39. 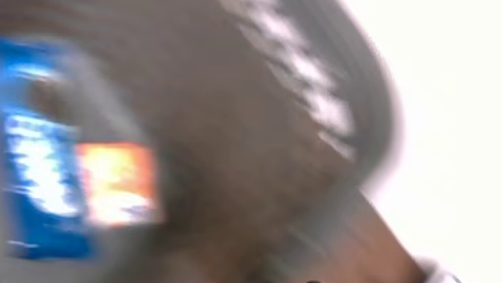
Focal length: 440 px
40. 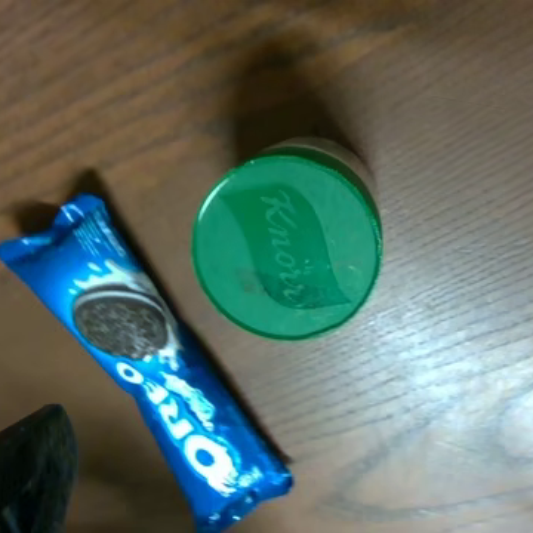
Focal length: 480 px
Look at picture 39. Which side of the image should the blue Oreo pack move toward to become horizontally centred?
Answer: right
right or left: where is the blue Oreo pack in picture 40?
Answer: left
